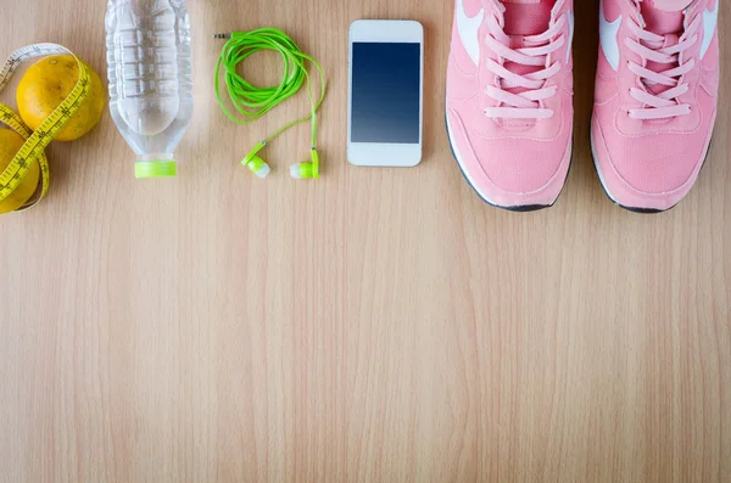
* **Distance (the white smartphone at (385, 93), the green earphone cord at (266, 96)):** 9.5cm
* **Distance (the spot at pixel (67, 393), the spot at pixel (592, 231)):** 44.4cm
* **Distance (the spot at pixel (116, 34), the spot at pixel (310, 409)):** 33.8cm
